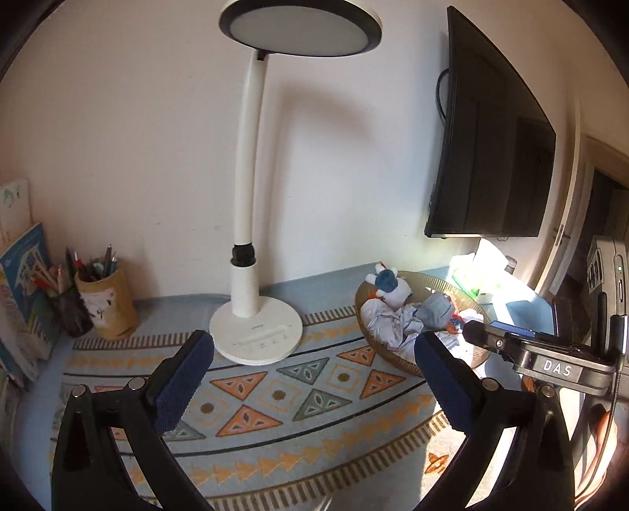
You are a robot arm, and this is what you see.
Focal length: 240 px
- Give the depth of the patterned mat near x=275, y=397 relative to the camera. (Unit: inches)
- I'd estimate 11.4 inches.
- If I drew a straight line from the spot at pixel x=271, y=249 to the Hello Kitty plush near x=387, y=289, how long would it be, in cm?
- Estimated: 22.6 centimeters.
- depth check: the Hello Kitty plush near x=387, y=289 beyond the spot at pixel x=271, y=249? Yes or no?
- No.
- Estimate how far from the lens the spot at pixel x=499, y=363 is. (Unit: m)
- 0.347 meters, roughly.
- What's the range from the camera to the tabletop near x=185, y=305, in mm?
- 420 millimeters or so.
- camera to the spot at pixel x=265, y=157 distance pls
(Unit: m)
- The spot at pixel x=265, y=157 sits about 0.371 meters away.
